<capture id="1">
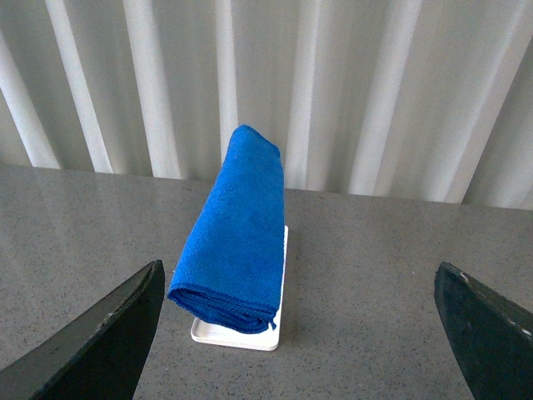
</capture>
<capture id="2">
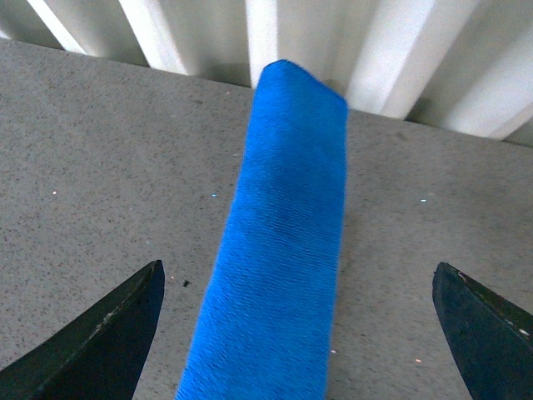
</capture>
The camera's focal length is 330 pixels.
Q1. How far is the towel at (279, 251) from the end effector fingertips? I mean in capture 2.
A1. 5.8 in

